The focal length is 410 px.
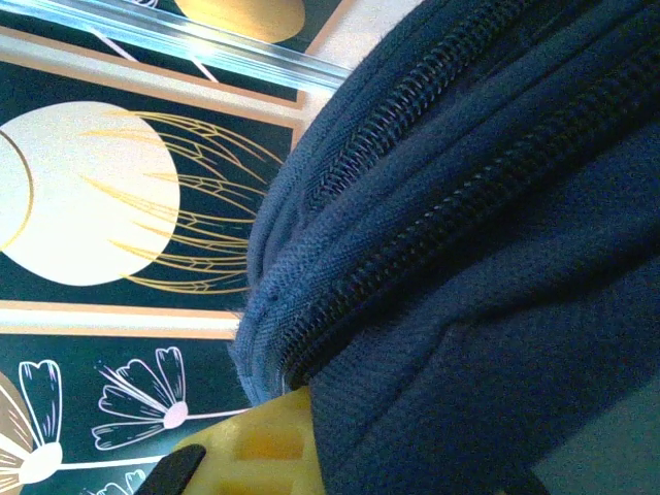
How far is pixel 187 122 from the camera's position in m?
0.610

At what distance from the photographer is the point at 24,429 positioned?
1.717 ft

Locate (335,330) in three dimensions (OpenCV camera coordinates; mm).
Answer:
(1, 15, 77)

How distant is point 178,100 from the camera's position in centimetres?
60.5

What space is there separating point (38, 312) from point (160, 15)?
0.438 m

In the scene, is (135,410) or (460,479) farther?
(135,410)

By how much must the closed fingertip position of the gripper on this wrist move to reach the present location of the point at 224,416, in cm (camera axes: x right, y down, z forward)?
(-16.5, 22.0, 53.4)

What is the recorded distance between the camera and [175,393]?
0.600m

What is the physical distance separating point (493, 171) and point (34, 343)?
0.637 m

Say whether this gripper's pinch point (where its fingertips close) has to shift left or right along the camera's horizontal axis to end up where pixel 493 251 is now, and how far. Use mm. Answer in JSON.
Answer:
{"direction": "right", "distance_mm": 25}

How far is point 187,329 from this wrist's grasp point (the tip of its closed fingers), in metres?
0.564

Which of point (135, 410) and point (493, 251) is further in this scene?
point (135, 410)

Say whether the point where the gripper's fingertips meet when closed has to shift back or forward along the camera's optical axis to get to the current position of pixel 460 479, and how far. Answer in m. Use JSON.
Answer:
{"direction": "back", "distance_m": 0.037}

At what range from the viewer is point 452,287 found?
2.57 inches

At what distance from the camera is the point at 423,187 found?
6.8cm

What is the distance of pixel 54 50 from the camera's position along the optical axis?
1.781 feet

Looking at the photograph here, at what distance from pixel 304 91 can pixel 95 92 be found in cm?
31.2

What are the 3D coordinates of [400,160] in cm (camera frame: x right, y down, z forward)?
(1.2, -1.6, 7.1)

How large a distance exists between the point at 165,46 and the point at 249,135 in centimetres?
16.9

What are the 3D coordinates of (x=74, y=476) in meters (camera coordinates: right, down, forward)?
(-0.345, 0.304, 0.545)

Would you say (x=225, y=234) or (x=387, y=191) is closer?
(x=387, y=191)

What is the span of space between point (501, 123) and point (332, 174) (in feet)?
0.114

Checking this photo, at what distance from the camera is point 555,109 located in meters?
0.061

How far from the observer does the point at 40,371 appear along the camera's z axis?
53.2cm
